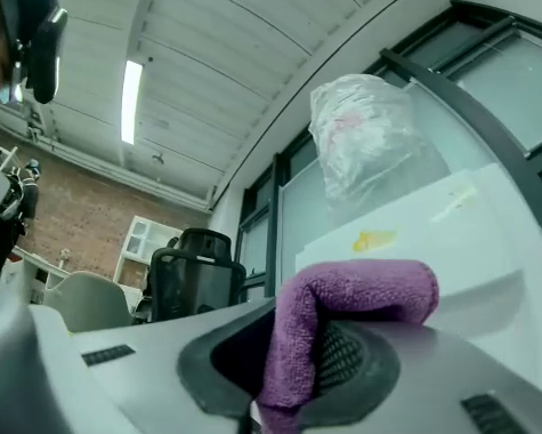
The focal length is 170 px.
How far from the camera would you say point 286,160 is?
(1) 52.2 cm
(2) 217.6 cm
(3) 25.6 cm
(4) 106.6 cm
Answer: 2
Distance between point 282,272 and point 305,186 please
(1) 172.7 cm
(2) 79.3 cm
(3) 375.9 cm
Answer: 2
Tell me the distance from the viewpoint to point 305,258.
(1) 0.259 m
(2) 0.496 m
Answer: 1
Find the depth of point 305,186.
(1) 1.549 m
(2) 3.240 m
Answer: 1
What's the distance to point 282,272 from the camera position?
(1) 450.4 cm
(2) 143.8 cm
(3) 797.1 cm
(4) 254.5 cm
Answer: 2
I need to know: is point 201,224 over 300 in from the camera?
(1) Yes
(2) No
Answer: 2
